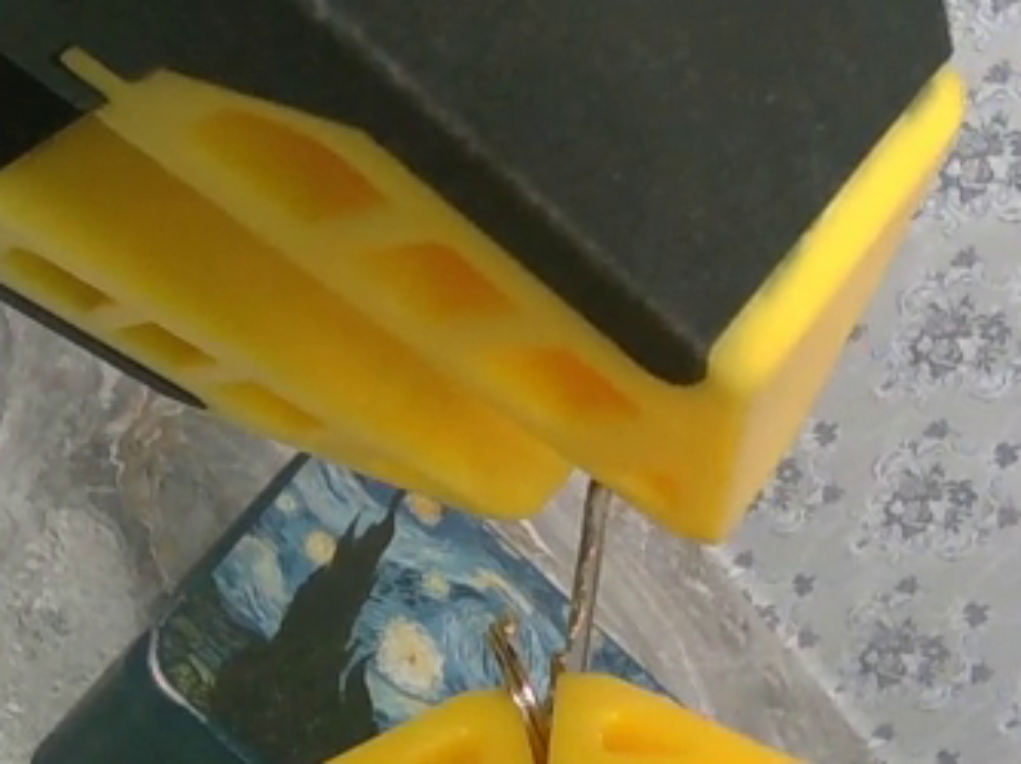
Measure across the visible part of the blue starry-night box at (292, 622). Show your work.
Real size ≈ 14.0 cm
Endpoints: (67, 716), (499, 536)
Size in the image = √((499 − 67)² + (716 − 536)²) = 468 px
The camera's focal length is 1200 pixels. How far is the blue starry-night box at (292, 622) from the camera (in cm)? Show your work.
Depth = focal length × real size ÷ size in the image = 1200 × 14.0 ÷ 468 = 35.9 cm
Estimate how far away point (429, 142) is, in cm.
5.7
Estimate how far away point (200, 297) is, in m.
0.102
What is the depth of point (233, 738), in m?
0.285
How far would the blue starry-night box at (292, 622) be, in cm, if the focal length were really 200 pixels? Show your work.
Depth = focal length × real size ÷ size in the image = 200 × 14.0 ÷ 468 = 6.0 cm
